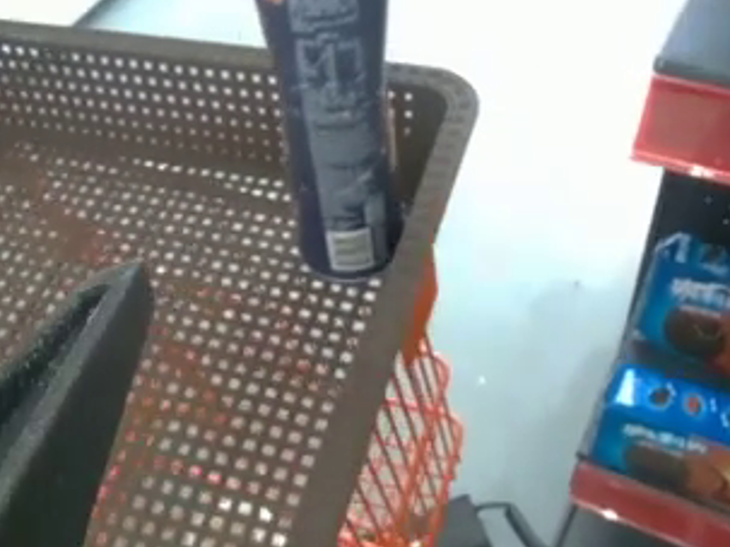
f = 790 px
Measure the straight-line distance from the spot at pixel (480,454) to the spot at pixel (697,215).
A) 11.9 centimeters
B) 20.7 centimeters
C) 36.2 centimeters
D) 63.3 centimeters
D)
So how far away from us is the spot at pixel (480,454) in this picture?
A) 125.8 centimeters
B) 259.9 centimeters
A)
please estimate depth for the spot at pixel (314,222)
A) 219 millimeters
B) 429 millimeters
B)
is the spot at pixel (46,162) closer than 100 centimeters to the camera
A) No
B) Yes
B)
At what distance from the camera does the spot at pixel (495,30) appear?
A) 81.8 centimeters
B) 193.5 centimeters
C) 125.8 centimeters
B)
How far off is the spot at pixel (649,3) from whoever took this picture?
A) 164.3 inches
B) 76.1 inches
B)
